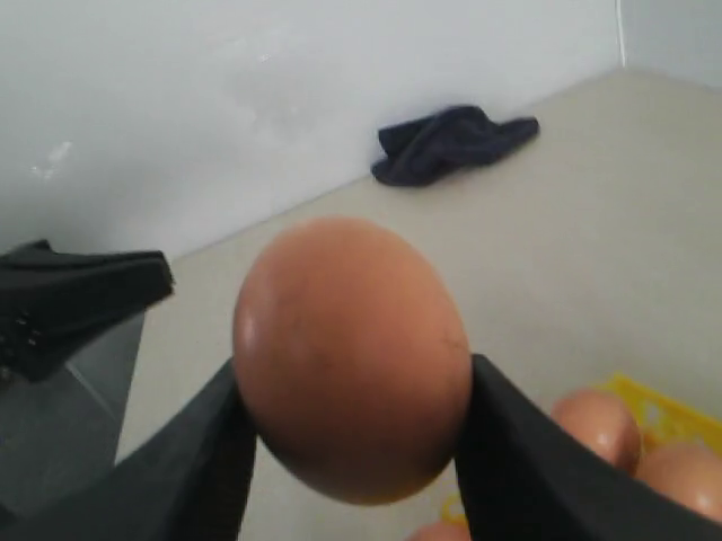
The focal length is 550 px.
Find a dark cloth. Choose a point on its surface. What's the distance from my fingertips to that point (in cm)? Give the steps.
Where the fingertips would meet: pixel (356, 394), depth ≈ 12.0 cm
Dark cloth: pixel (451, 140), depth ≈ 67.9 cm
Forward = object depth − fingertip depth = 67.9 − 12.0 = 55.9 cm
Right of the fingertips ≈ 11.4 cm
Down from the fingertips ≈ -16.2 cm
Total distance = √(forward² + right² + down²) = √(55.9² + 11.4² + (-16.2)²) = 59.3 cm
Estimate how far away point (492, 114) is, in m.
0.766
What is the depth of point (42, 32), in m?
0.581
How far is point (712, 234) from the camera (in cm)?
44.7
